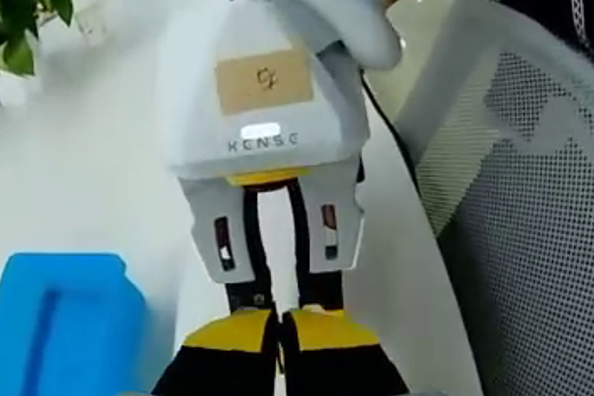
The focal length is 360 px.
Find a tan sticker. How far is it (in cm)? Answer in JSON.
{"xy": [273, 80], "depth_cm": 10.2}
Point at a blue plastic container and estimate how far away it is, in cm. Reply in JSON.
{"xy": [63, 334], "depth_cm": 22.3}
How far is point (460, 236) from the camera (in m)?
0.302
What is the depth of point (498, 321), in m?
0.211
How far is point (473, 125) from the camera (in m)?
0.289
